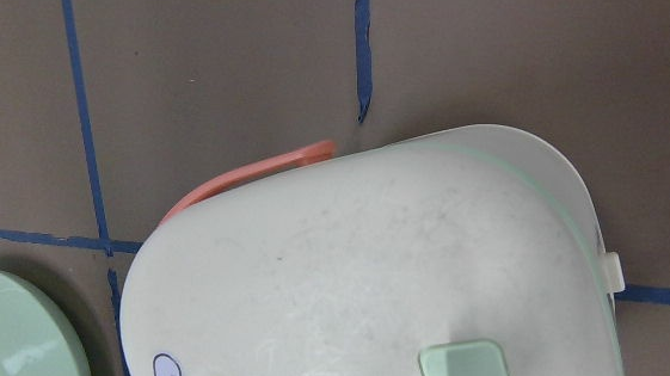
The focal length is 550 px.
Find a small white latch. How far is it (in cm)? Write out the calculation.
Position in the image: (616, 278)
Endpoints: (607, 252), (616, 291)
Size in the image = sqrt((616 - 607)**2 + (291 - 252)**2) = 40 px
Actual size ~ 1.8 cm
Distance from the camera = focal length * actual size / size in the image = 550 * 1.8 / 40 = 24.8 cm
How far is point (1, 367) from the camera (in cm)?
55.4
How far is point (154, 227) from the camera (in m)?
0.440
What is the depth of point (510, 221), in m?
0.156
